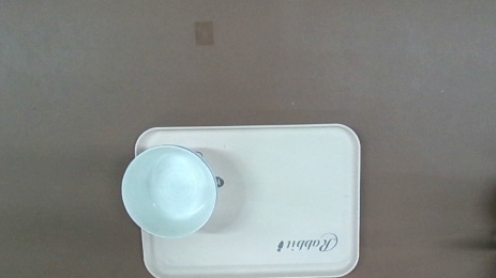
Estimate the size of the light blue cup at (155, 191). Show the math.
Actual span ≈ 12.0 cm
Edge pixels: (122, 191), (216, 191)
Span in pixels = 216 − 122 = 94 px
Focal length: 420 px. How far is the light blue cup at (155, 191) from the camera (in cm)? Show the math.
Distance = focal length × actual span ÷ span in pixels = 420 × 12.0 ÷ 94 = 53.6 cm
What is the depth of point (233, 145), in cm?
57.0
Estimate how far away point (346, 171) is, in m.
0.577
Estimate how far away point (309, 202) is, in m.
0.585
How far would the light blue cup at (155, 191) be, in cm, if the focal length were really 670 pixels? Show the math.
Distance = focal length × actual span ÷ span in pixels = 670 × 12.0 ÷ 94 = 85.5 cm
